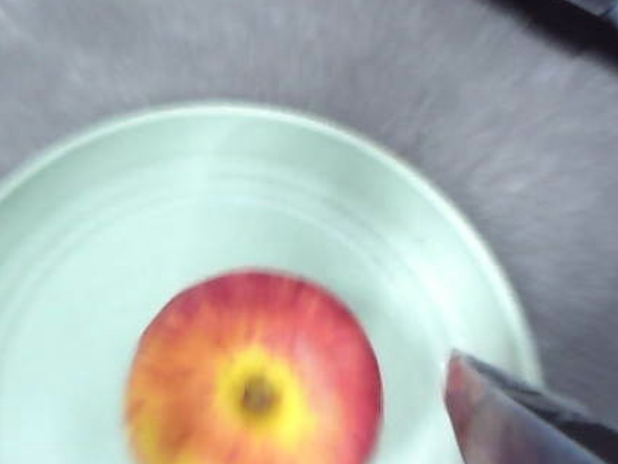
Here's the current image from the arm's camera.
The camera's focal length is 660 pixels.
the apple at (253,397) in-plane fingertip correction - right 0.3 in and down 0.7 in
